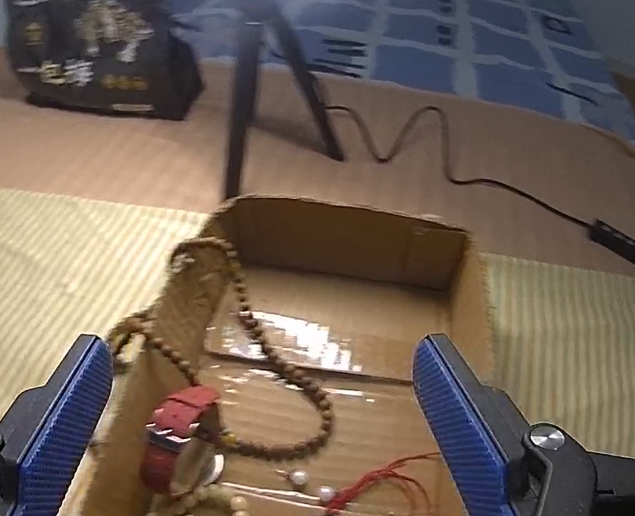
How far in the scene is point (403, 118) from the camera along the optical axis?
495 mm

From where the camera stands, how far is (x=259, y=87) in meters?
0.531

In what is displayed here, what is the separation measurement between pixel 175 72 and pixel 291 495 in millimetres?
396

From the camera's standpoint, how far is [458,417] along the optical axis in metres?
0.094

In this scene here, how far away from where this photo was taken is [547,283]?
1.148 ft

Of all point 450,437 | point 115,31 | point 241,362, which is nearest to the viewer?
point 450,437

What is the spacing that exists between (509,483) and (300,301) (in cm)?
25.7

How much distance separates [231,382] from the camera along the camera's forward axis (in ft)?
0.941

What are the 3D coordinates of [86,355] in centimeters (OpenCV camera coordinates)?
(-5.3, 2.4, 10.2)

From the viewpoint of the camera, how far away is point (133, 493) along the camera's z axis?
0.704 ft

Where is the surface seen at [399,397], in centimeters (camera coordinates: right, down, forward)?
(5.1, 8.5, 28.5)

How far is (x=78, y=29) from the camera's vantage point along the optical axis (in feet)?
1.394

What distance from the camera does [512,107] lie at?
526 mm

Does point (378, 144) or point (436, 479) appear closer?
point (436, 479)

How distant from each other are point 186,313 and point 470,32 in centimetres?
67.8

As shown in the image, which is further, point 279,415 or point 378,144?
point 378,144

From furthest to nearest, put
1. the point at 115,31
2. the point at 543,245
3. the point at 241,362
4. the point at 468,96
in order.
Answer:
the point at 468,96
the point at 115,31
the point at 543,245
the point at 241,362

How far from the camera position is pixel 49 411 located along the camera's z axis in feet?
0.265

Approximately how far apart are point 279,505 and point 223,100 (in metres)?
0.424

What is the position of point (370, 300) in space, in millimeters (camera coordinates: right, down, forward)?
(37, 29, 329)

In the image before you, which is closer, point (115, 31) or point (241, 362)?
point (241, 362)

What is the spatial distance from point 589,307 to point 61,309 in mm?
397

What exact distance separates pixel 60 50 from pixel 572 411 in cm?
58.4
